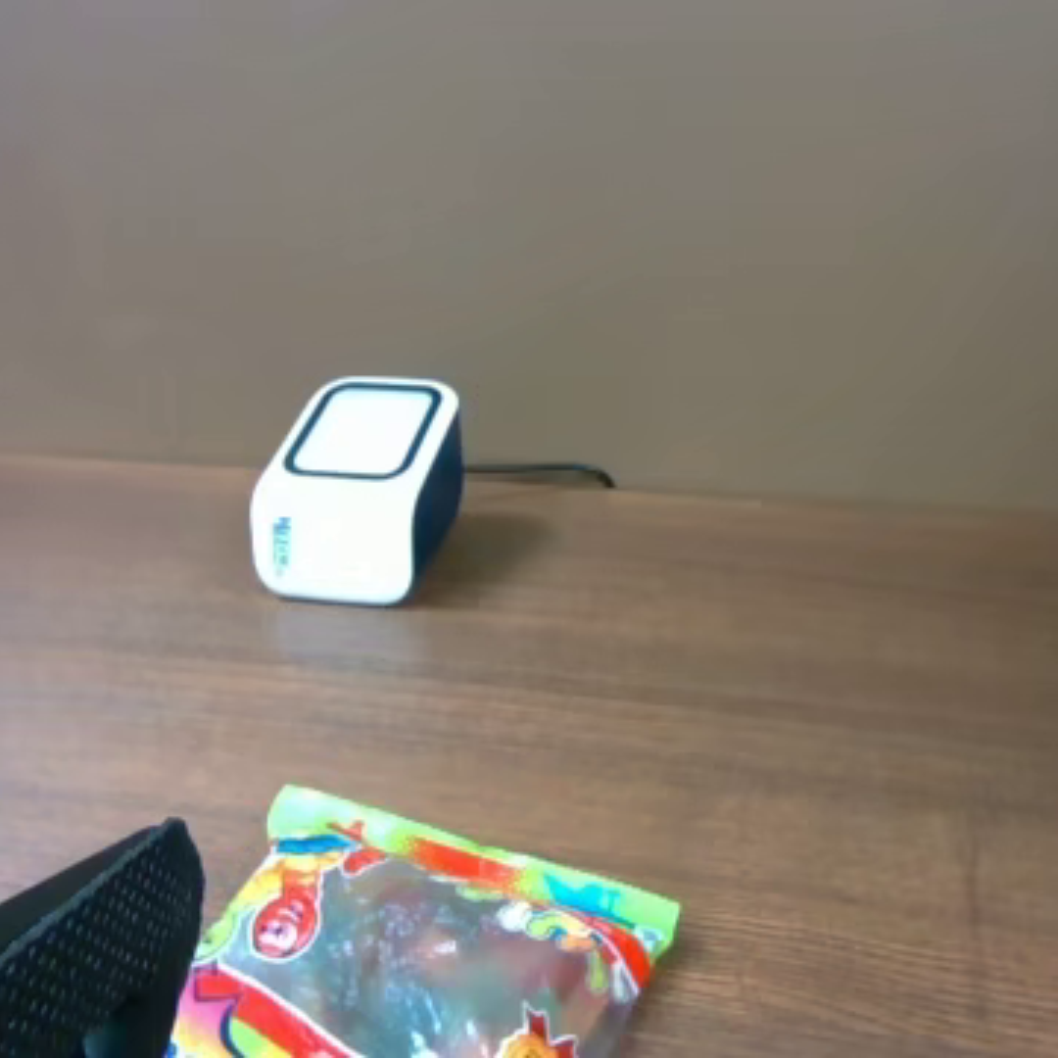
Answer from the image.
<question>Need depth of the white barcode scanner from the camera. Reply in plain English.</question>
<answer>19.4 in from the camera.</answer>
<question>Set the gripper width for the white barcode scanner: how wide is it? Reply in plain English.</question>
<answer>About 4.2 in, judging by the image.</answer>
